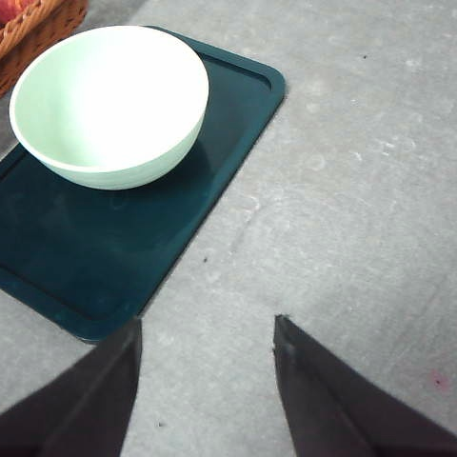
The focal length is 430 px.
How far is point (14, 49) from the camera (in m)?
0.36
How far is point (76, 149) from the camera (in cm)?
32.6
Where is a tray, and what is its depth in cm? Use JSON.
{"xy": [85, 254], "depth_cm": 30.1}
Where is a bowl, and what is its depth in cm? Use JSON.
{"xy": [108, 107], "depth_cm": 34.2}
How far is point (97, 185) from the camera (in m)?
0.29
